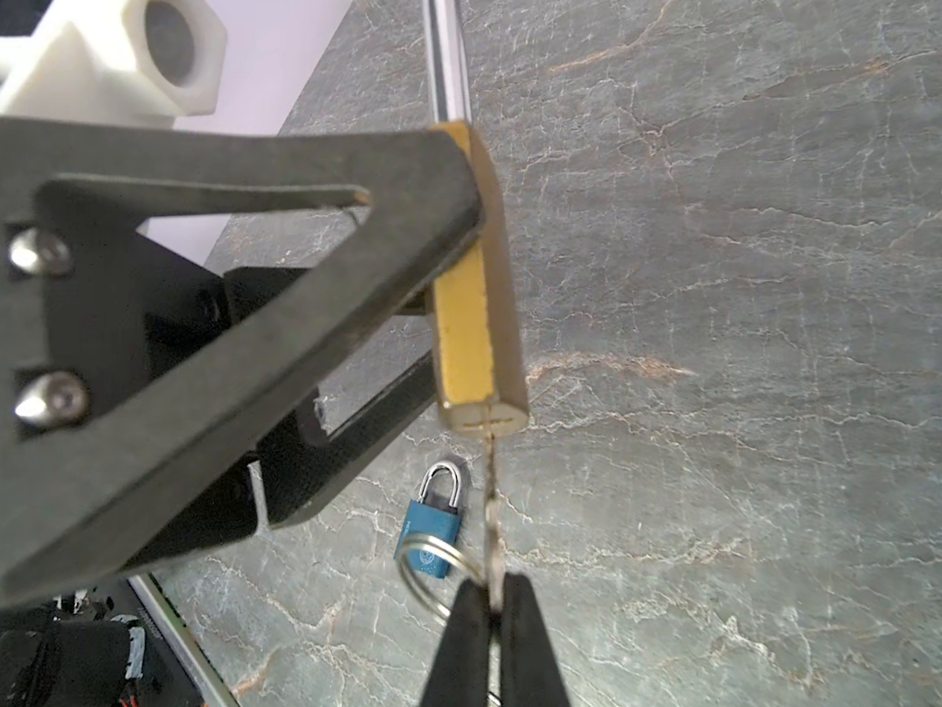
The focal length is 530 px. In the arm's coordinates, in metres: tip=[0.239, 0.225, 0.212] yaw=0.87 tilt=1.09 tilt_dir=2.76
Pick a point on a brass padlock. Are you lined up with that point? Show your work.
Brass padlock: pixel (475, 307)
Spot straight below the gripper: (711, 625)
Error right in the picture ≈ 0.019 m (measured in the arm's xy plane; from this camera angle, the point appears left of the landing spot)
Error up in the picture ≈ 0.037 m
Picture right, in the arm's axes = (cos(yaw), sin(yaw)) = (cos(0.87), sin(0.87)) = (0.645, 0.764)
Picture up, in the arm's axes = (-sin(yaw), cos(yaw)) = (-0.764, 0.645)
Move = error right · picture right + error up · picture up = 0.019 · (0.645, 0.764) + 0.037 · (-0.764, 0.645) = (-0.016, 0.038) m
Goal = tip + move = (0.239, 0.225) + (-0.016, 0.038) = (0.223, 0.263) m
Distance to move = √((-0.016)² + 0.038²) = 0.041 m
Lined up (within 0.02 m)? 0.041 ≥ 0.02, so no
